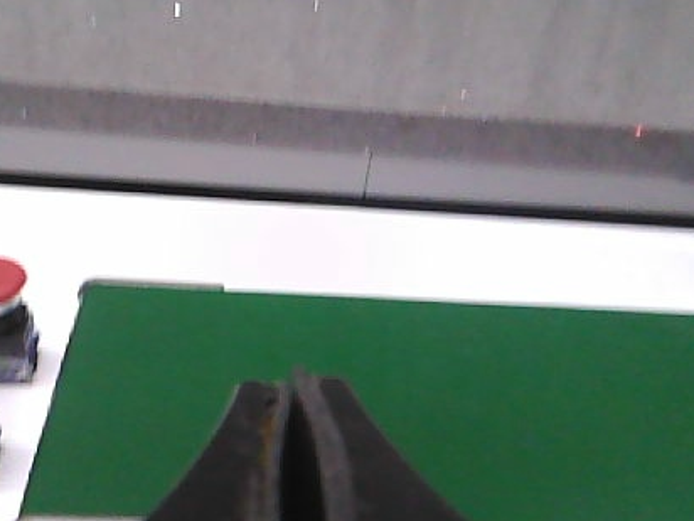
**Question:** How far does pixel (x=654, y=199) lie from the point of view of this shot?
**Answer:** 0.664 m, roughly.

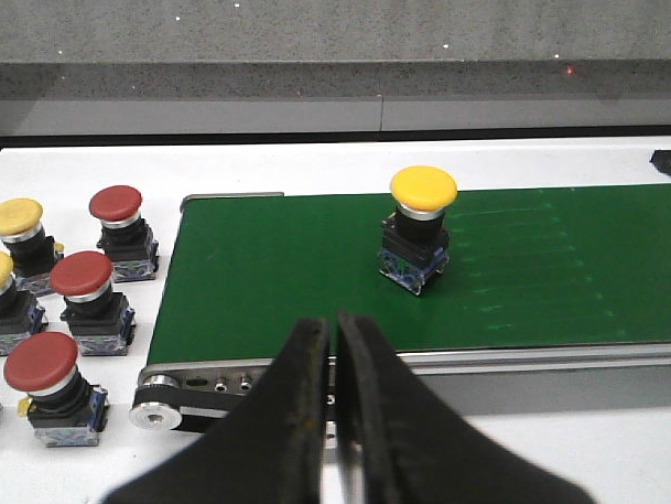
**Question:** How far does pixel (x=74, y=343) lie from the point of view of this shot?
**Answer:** 0.314 m, roughly.

